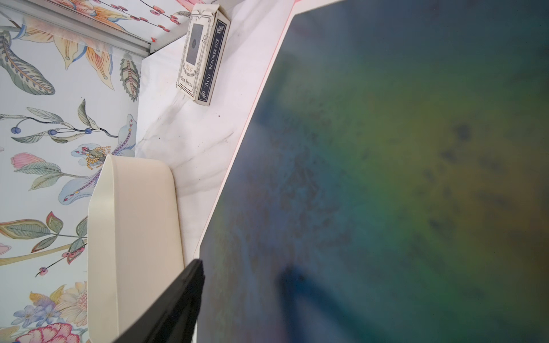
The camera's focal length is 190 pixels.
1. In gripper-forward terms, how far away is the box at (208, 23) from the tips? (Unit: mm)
182
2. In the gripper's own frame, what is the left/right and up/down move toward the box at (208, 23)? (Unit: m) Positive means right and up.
-0.06, 0.12
